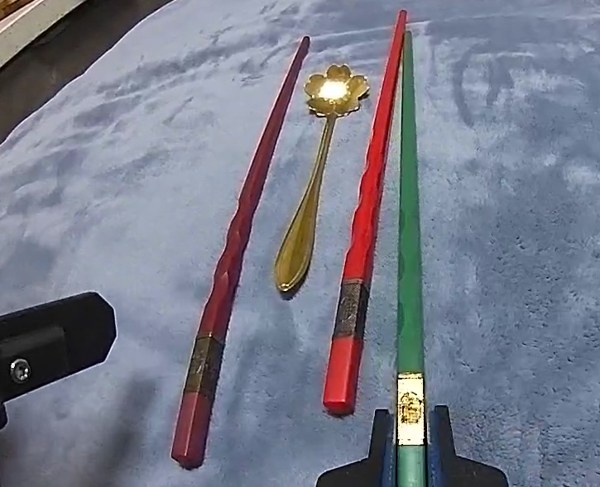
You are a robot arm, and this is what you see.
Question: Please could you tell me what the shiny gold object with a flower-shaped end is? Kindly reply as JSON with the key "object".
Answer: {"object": "spoon"}

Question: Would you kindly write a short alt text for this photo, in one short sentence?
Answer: Colourful chopsticks and a gold spoon on a grey-blue cloth.

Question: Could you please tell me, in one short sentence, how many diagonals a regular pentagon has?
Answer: A regular pentagon has five diagonals.

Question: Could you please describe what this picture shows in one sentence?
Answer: Two red chopsticks, a green chopstick and a gold spoon with a flower-shaped bowl lie on a soft grey-blue cloth, with dark gripper parts at the edge of the view.

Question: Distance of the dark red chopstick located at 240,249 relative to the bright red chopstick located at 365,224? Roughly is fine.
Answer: Approximately 2 inches.

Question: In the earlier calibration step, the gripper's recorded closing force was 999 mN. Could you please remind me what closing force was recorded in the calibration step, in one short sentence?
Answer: The recorded closing force was 999 mN.

